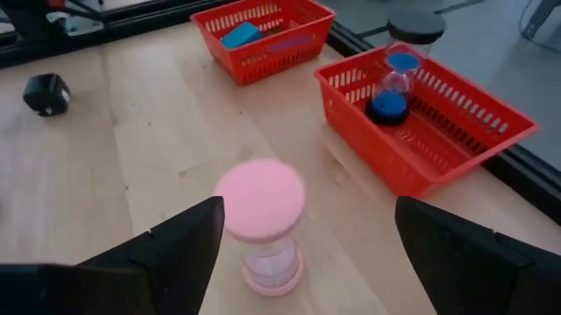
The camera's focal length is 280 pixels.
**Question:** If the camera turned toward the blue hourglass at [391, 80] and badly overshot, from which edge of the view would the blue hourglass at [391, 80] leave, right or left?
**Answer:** left

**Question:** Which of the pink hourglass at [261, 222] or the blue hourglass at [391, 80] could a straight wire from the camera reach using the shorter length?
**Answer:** the pink hourglass

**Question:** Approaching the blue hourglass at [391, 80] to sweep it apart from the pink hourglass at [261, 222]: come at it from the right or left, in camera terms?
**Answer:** left

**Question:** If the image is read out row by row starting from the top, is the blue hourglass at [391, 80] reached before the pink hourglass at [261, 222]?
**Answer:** yes

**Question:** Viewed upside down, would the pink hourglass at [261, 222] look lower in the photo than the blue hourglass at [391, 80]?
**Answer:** no

